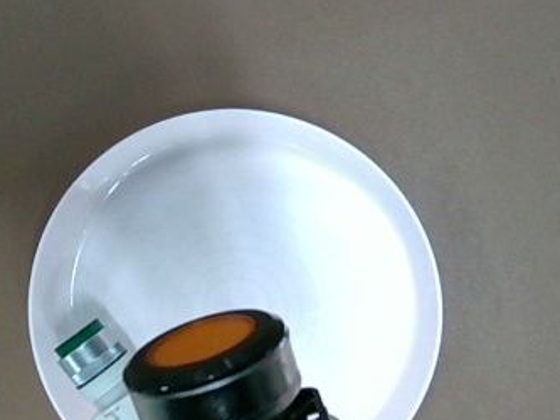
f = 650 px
Q: What's the depth of point 9,126 in this frame?
A. 200 mm
B. 303 mm
A: B.
Q: Check: point 537,68 nearer than 400 mm to camera?
A. No
B. Yes
A: B.
Q: What depth does the camera see point 427,382 at?
A. 290 mm
B. 164 mm
A: A.
Q: Along the viewing direction, how far away is point 522,145?
A. 530 mm
B. 299 mm
C. 168 mm
A: B.
Q: is point 298,64 closer than 690 mm to the camera
A. No
B. Yes
A: B.
